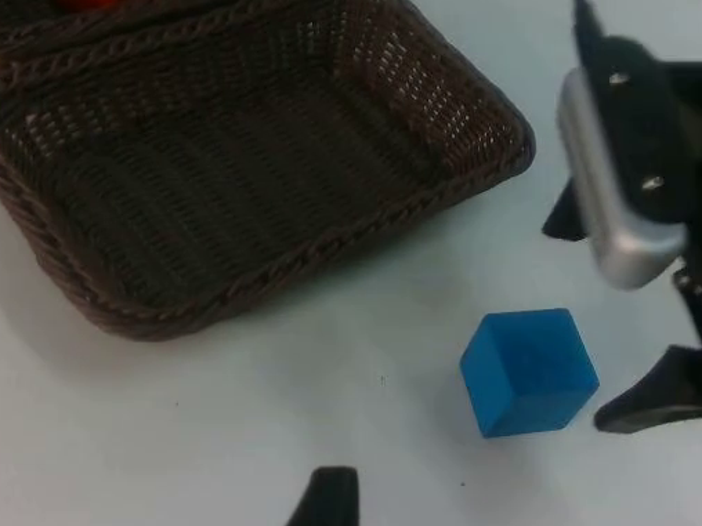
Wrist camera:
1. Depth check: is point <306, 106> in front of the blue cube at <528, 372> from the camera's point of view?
Nope
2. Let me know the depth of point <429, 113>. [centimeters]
56.5 centimeters
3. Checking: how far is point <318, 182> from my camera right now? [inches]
20.9 inches
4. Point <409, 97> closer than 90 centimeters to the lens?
Yep
